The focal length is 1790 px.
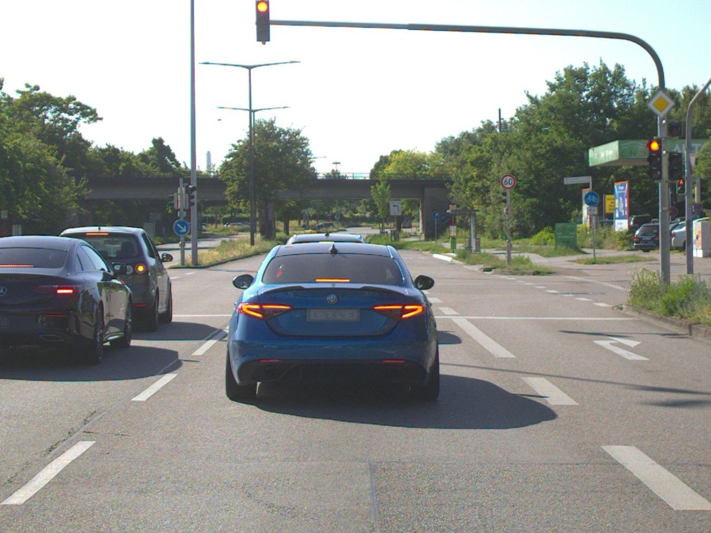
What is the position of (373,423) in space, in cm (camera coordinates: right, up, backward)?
(14, -125, -1436)

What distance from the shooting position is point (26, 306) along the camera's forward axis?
63.7 ft

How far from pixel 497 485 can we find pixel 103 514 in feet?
8.34

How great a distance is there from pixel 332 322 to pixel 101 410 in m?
2.09

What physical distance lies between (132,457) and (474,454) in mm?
2370

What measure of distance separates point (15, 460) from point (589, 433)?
4.52m

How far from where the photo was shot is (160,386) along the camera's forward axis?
56.7 ft

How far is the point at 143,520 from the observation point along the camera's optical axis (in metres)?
9.53

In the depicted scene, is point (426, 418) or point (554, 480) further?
point (426, 418)

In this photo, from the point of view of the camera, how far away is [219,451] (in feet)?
41.3

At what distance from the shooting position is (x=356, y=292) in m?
15.3

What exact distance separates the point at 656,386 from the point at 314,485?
25.8ft

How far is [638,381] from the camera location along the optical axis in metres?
18.8

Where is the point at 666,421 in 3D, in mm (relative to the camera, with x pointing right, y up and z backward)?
(2555, -1269, -14726)

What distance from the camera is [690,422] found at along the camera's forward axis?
14689 millimetres

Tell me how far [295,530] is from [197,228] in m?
62.3

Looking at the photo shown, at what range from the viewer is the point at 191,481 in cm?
1096

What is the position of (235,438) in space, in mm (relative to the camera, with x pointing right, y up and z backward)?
(-885, -1259, -13260)

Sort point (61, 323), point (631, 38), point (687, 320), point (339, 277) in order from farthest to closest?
point (631, 38), point (687, 320), point (61, 323), point (339, 277)

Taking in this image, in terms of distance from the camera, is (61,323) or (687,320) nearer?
(61,323)

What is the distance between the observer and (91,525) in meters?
9.47

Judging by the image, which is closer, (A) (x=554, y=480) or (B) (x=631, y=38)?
(A) (x=554, y=480)

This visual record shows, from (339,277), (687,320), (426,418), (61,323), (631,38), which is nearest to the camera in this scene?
(426,418)
